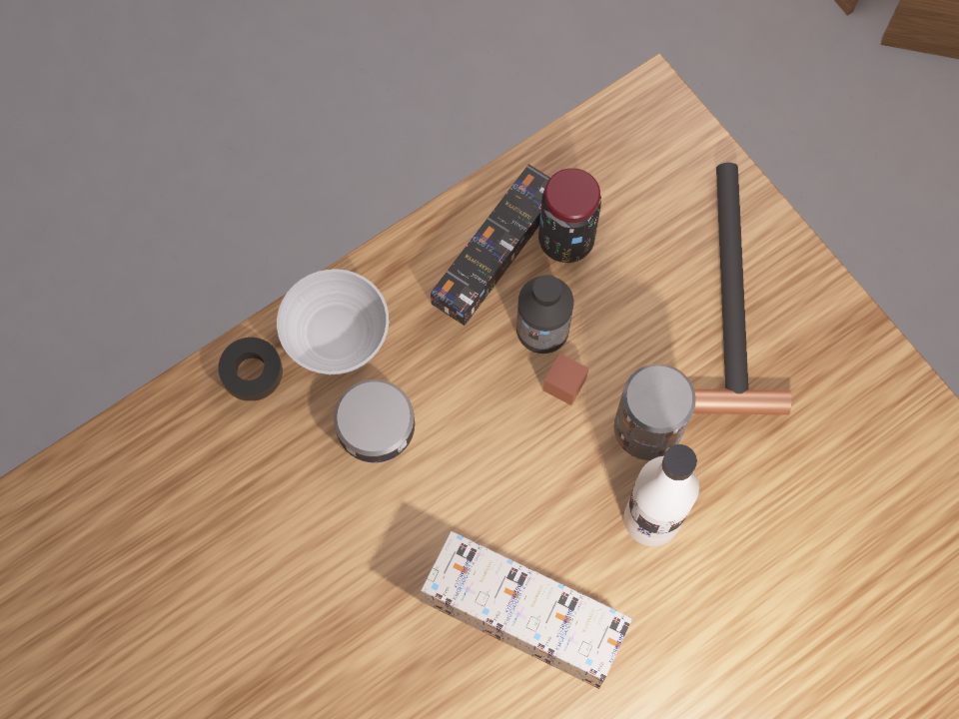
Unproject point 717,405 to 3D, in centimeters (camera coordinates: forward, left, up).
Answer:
(156.0, -25.4, -5.0)

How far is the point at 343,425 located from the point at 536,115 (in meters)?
1.23

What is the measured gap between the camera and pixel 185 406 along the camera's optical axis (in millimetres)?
1585

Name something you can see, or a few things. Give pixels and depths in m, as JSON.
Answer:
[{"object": "hammer", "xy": [735, 317], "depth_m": 1.592}]

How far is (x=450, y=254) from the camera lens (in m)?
1.65

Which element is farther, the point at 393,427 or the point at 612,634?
the point at 393,427

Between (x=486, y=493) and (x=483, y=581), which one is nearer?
(x=483, y=581)

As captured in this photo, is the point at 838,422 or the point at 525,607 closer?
the point at 525,607

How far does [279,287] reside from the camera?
2521mm

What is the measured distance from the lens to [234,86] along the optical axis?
8.697 ft

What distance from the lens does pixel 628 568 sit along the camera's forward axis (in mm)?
1526

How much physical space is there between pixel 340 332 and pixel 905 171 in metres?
1.37

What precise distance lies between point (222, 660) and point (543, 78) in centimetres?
147.1

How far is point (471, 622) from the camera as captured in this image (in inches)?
58.40

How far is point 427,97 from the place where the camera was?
264.3 centimetres

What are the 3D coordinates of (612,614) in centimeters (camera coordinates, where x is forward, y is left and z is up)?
(144.0, -13.1, -25.1)

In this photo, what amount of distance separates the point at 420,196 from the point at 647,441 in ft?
3.86

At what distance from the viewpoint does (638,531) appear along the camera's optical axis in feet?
4.92
